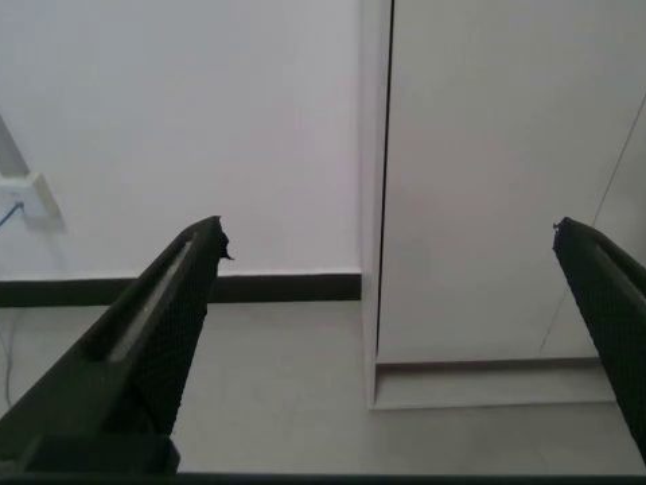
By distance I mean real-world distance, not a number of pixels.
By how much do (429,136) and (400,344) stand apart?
0.262m

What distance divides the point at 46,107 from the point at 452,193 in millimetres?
519

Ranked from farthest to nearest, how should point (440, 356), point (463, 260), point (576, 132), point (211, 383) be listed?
point (211, 383), point (440, 356), point (463, 260), point (576, 132)

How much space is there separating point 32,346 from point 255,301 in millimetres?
347

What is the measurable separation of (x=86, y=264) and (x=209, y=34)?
1.367ft

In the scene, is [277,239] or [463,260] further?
[277,239]

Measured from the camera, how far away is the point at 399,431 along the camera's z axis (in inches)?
23.46

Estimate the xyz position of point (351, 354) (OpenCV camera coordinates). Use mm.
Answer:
(45, 176, 682)

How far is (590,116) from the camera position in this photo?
13.38 inches

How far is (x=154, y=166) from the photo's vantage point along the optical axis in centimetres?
62.0

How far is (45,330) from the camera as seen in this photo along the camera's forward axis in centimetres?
73.1

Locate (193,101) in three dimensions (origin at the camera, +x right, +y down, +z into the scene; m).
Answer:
(-0.164, -0.178, 0.569)

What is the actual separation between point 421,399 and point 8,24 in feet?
2.268

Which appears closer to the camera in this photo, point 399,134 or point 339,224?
point 399,134

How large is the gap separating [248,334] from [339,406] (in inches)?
7.44

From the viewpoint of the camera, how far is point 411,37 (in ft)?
1.006

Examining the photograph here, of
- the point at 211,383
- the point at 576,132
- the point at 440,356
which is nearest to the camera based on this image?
the point at 576,132

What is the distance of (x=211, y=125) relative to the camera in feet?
1.924

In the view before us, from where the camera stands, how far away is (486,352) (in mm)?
530

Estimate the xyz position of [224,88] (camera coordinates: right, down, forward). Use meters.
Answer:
(-0.124, -0.193, 0.560)

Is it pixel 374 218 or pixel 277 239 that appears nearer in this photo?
pixel 374 218

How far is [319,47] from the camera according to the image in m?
0.529

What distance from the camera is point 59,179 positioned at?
24.99 inches
